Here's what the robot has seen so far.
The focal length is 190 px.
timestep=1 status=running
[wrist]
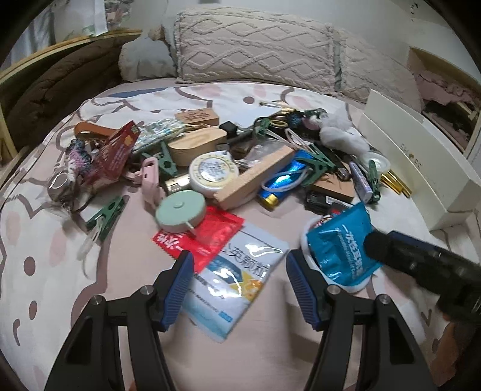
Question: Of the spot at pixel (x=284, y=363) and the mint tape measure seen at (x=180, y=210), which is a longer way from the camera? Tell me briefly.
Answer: My answer is the mint tape measure seen at (x=180, y=210).

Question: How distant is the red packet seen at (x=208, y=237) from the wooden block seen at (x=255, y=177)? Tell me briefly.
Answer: About 7 cm, straight-line.

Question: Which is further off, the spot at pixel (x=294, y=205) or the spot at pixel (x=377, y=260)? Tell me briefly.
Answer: My answer is the spot at pixel (x=294, y=205).

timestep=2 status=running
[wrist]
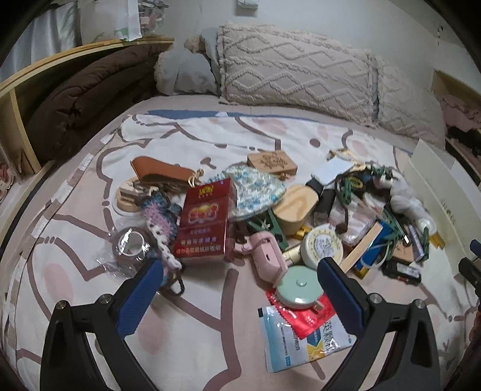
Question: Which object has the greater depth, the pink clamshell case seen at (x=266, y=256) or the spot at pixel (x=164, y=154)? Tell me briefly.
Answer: The spot at pixel (x=164, y=154) is deeper.

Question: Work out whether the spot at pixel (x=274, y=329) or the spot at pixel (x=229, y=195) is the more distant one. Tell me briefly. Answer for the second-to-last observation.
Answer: That would be the spot at pixel (x=229, y=195).

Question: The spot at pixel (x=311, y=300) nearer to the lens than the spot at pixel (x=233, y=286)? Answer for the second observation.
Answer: Yes

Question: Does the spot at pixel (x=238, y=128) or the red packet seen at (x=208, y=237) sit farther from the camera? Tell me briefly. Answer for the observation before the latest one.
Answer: Probably the spot at pixel (x=238, y=128).

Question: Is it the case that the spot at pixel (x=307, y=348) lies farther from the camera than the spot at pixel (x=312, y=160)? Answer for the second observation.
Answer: No

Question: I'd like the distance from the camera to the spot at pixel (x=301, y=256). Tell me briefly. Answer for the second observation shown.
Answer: Its depth is about 19 cm.

